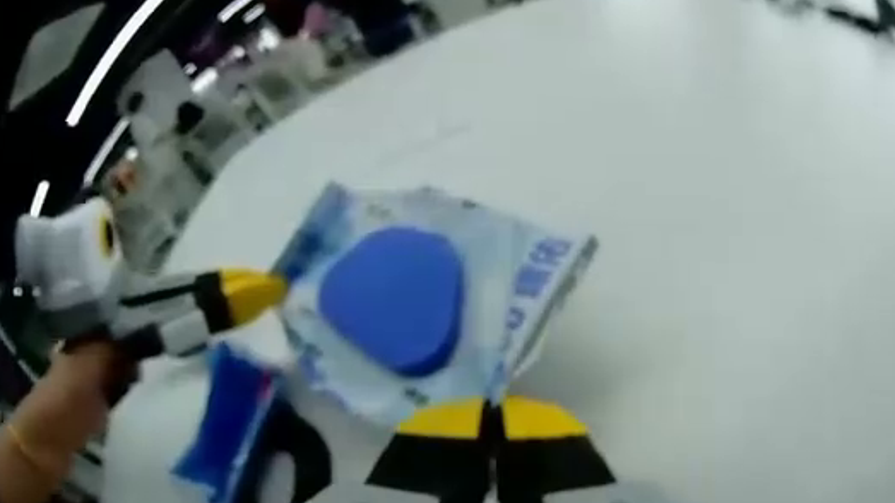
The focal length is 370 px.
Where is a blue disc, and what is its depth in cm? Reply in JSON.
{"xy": [391, 295], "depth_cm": 17.7}
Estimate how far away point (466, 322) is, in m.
0.15
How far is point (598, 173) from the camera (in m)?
0.28
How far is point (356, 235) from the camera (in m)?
0.23
